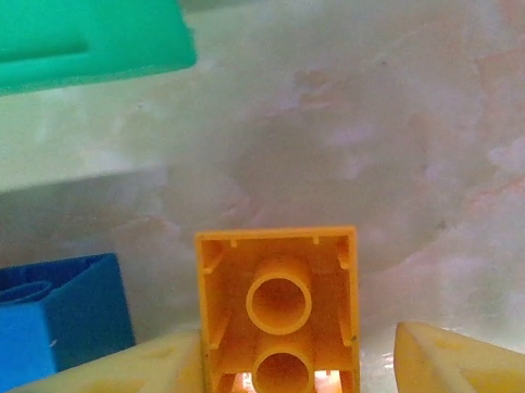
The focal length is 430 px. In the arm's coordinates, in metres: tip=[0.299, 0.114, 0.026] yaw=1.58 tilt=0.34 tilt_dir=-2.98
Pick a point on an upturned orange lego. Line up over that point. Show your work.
Upturned orange lego: at (278, 299)
Going straight down, the gripper lands at: (302, 345)
Offset right in the image ≈ -0.005 m
Offset up in the image ≈ 0.011 m
Image right, in the arm's axes = (cos(yaw), sin(yaw)) = (cos(1.58), sin(1.58)) = (-0.009, 1.000)
Image up, in the arm's axes = (-sin(yaw), cos(yaw)) = (-1.000, -0.009)
Move = offset right × image right + offset up × image up = -0.005 × (-0.009, 1.000) + 0.011 × (-1.000, -0.009) = (-0.011, -0.005) m
Goal = tip + move = (0.299, 0.114) + (-0.011, -0.005) = (0.288, 0.109) m
Length of the move = √((-0.011)² + (-0.005)²) = 0.012 m
Lined up already (within 0.02 m)? 0.012 < 0.02, so yes
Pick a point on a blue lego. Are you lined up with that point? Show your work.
Blue lego: at (41, 320)
Going straight down, the gripper lands at: (302, 345)
Offset right in the image ≈ -0.047 m
Offset up in the image ≈ 0.012 m
Image right, in the arm's axes = (cos(yaw), sin(yaw)) = (cos(1.58), sin(1.58)) = (-0.009, 1.000)
Image up, in the arm's axes = (-sin(yaw), cos(yaw)) = (-1.000, -0.009)
Move = offset right × image right + offset up × image up = -0.047 × (-0.009, 1.000) + 0.012 × (-1.000, -0.009) = (-0.012, -0.047) m
Goal = tip + move = (0.299, 0.114) + (-0.012, -0.047) = (0.287, 0.067) m
Length of the move = √((-0.012)² + (-0.047)²) = 0.049 m
Lined up (within 0.02 m)? 0.049 ≥ 0.02, so no
